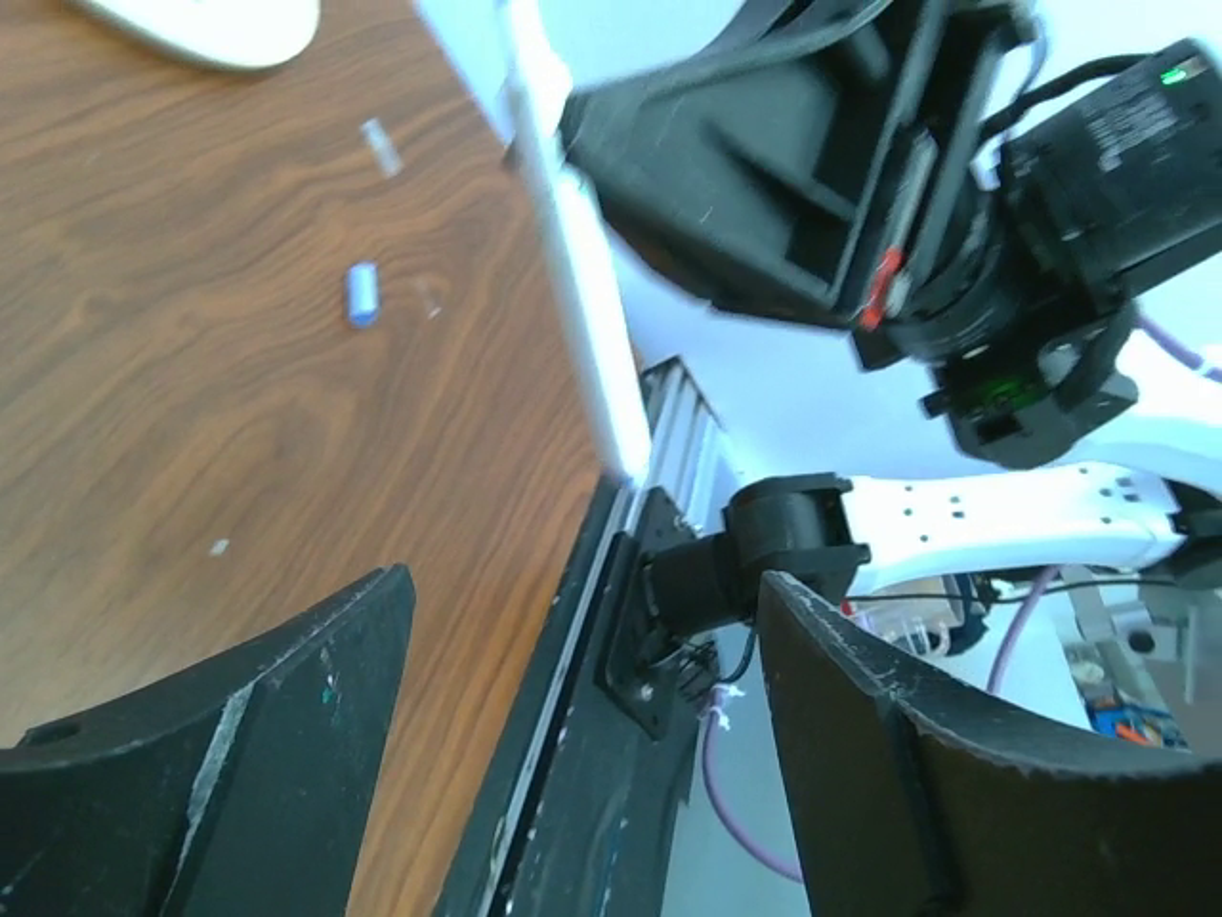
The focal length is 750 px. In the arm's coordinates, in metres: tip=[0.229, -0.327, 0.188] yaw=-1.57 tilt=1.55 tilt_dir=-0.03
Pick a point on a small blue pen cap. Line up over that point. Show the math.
Small blue pen cap: at (363, 276)
Spot straight below the gripper: (136, 761)
Offset right in the image ≈ 0.010 m
Offset up in the image ≈ 0.248 m
Image right, in the arm's axes = (cos(yaw), sin(yaw)) = (cos(-1.57), sin(-1.57)) = (0.001, -1.000)
Image up, in the arm's axes = (-sin(yaw), cos(yaw)) = (1.000, 0.001)
Move = offset right × image right + offset up × image up = 0.010 × (0.001, -1.000) + 0.248 × (1.000, 0.001) = (0.248, -0.010) m
Target = tip + move = (0.229, -0.327) + (0.248, -0.010) = (0.477, -0.337) m
Length of the move = √(0.248² + (-0.010)²) = 0.248 m
Lined up before the move (within 0.02 m)? 0.248 ≥ 0.02, so no
